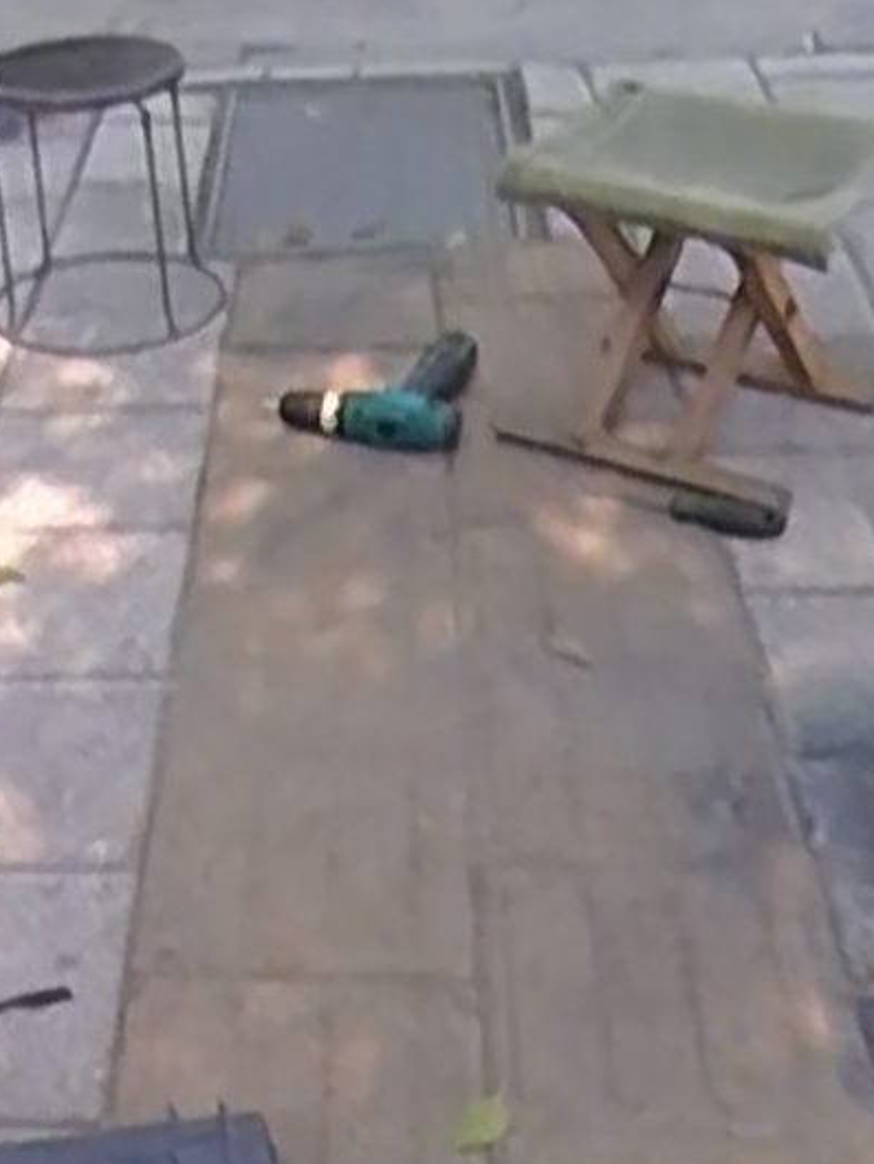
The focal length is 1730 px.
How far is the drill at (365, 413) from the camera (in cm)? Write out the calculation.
Edge pixels: (281, 419), (477, 344)
Actual span ≈ 21.9 cm
Span in the image = √((477 - 281)² + (419 - 344)²) = 210 px
Distance = focal length · actual span / span in the image = 1730 · 21.9 / 210 = 180.4 cm
